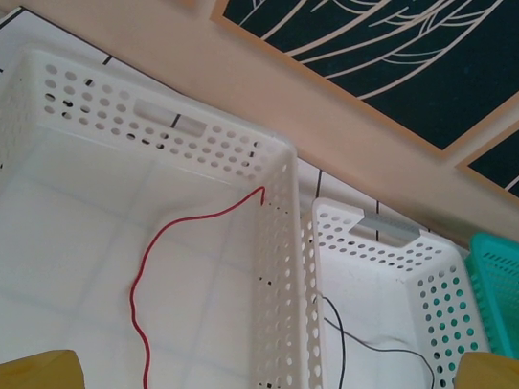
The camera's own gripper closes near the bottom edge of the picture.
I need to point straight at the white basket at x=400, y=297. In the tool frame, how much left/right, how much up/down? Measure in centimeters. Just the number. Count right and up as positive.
(16.8, -21.0)
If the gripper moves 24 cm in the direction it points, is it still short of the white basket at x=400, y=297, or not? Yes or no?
yes
